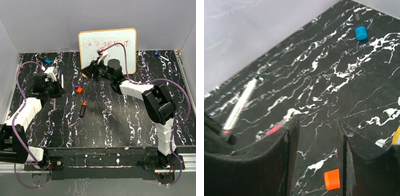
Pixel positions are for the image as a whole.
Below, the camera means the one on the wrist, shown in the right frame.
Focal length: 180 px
Which way, and how far, should the hand shift sideways to be centered on the blue cap at (360,33)?
[A] 3.8 in to the left
[B] 3.8 in to the right
[B]

Right or left: which way to slide the gripper toward the orange cap at (331,179)?
[A] left
[B] right
[B]

Determine if the end effector, advanced 6 in along its pointing direction, would still be short of the blue cap at (360,33).
[A] No
[B] Yes
[B]

